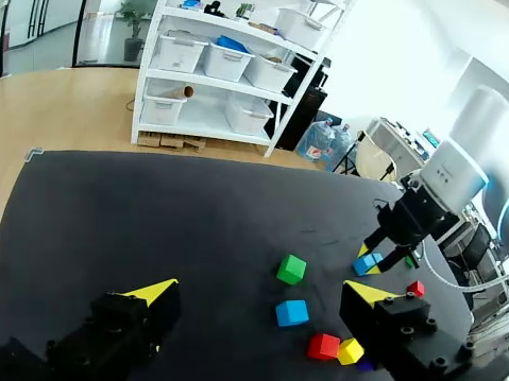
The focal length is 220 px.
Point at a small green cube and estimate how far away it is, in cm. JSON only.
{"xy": [293, 266], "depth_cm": 30.9}
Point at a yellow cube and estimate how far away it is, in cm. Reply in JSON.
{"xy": [350, 353], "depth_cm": 23.8}
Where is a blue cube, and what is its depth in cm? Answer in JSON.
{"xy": [290, 313], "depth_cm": 25.5}
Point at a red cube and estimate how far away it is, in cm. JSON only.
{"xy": [324, 346], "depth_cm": 23.7}
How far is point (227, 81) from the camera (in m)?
1.297
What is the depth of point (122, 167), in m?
0.327
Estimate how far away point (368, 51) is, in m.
1.866
